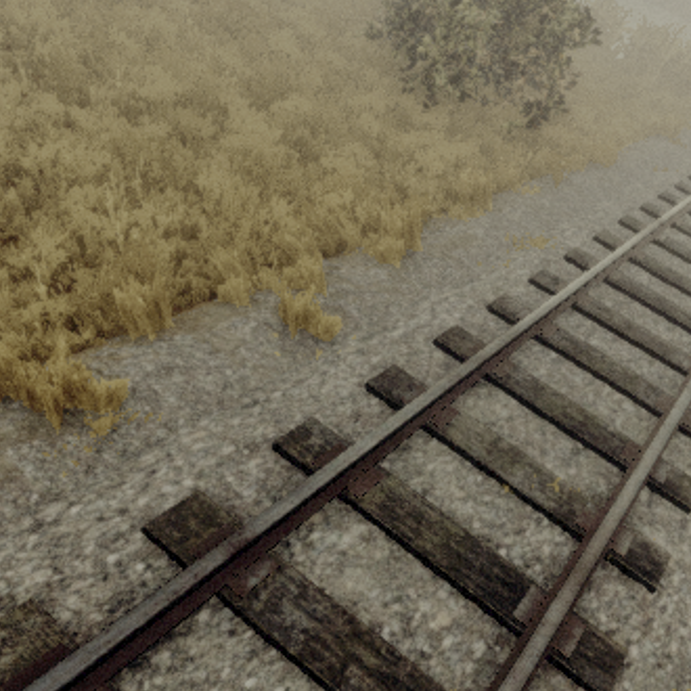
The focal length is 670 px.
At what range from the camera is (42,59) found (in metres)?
8.89

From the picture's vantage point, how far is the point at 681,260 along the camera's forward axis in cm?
891

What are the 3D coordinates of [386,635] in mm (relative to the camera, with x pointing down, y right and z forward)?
(1567, 229, 3472)

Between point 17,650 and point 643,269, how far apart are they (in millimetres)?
7776

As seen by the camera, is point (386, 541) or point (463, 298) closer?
point (386, 541)

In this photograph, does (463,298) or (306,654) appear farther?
(463,298)

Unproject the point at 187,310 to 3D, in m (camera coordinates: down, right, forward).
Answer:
(-0.27, -1.33, 6.15)

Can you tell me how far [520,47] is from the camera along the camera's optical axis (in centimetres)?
1175

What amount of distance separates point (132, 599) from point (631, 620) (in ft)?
9.53

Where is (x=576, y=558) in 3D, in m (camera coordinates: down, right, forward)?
(1.38, 1.51, 4.08)

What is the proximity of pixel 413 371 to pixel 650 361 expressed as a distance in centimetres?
277

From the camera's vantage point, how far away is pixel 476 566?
153 inches

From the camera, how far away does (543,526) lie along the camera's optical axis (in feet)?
14.2

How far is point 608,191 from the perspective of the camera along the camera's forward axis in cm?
1084

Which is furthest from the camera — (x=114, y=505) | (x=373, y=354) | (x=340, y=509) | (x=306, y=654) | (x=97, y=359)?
(x=373, y=354)

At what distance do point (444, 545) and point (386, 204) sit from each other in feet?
15.7

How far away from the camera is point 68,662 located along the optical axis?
2843 mm

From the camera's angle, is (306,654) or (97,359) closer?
(306,654)

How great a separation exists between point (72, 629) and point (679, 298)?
740cm

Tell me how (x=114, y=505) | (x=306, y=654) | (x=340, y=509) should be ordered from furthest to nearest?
(x=340, y=509)
(x=114, y=505)
(x=306, y=654)

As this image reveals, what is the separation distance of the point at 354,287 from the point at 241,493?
2.92 metres

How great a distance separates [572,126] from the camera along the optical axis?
44.2ft

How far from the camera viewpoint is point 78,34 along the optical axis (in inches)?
419
